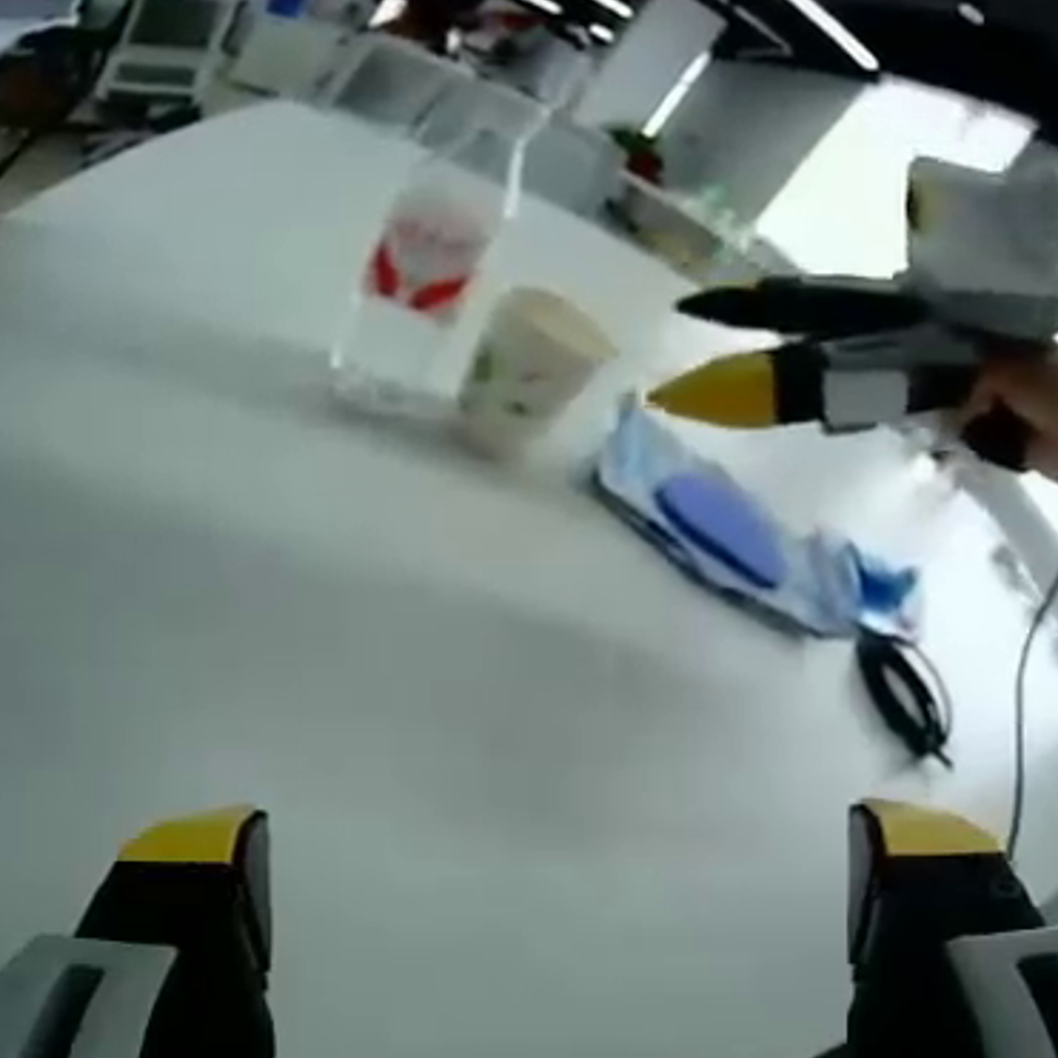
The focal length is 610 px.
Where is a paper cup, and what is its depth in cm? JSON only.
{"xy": [543, 349], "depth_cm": 28.4}
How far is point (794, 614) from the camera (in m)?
0.372
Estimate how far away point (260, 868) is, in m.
0.095
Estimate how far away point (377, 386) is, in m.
0.297
